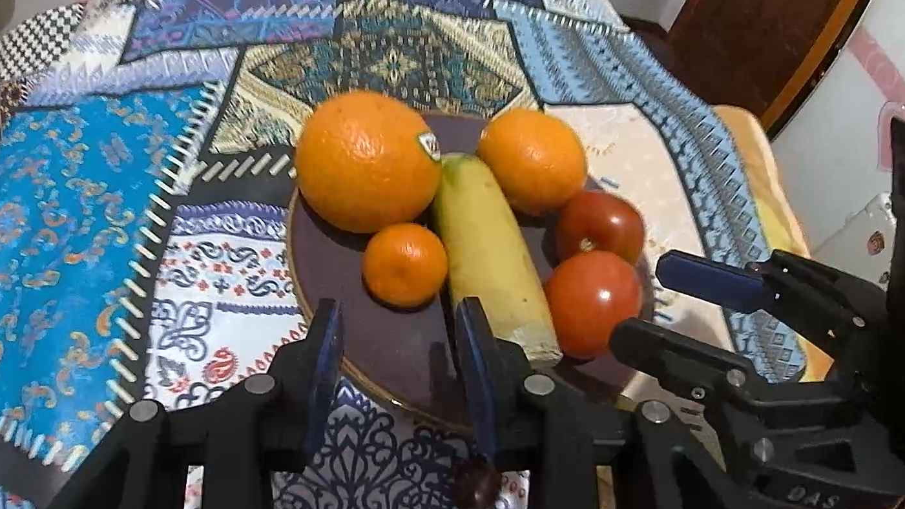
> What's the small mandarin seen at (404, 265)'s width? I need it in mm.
35 mm.
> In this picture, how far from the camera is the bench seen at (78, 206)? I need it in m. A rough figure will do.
0.18 m.
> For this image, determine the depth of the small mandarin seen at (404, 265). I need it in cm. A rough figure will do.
15 cm.
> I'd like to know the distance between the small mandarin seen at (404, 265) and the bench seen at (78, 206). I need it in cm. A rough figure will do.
19 cm.
